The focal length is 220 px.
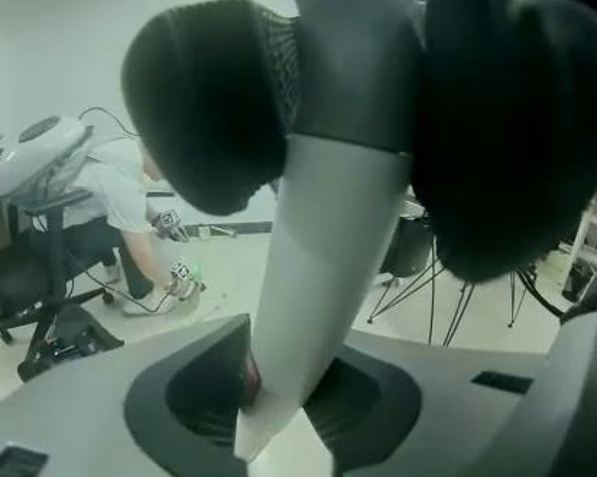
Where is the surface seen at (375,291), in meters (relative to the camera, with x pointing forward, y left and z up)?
(1.501, -0.528, -0.369)

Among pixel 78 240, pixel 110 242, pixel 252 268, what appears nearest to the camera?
pixel 78 240

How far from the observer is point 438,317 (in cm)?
130.5

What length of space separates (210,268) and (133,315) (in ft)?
2.073

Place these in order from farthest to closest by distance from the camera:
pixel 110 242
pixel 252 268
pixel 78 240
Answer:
pixel 252 268 > pixel 110 242 > pixel 78 240

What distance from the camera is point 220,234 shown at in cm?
200.1

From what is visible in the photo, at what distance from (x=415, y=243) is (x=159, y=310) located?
1712 millimetres

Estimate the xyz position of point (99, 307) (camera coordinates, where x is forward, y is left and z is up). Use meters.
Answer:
(0.898, 1.059, -0.427)

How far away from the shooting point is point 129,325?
90.7 centimetres

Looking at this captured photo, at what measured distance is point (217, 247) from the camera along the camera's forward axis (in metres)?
1.800

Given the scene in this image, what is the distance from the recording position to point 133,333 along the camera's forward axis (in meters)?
0.883

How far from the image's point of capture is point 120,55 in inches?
39.04

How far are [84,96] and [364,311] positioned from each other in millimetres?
2623

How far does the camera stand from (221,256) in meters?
1.683

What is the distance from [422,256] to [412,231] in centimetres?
30.4

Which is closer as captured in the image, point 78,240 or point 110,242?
point 78,240

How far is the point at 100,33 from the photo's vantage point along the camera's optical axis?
0.819m

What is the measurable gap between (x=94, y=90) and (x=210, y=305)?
190.5 cm

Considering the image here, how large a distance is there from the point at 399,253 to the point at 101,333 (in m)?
1.658

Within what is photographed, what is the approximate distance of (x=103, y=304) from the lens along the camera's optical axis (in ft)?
3.050

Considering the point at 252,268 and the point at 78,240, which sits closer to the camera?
the point at 78,240

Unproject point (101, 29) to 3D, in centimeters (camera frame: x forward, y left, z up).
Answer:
(80.6, 155.2, 164.3)
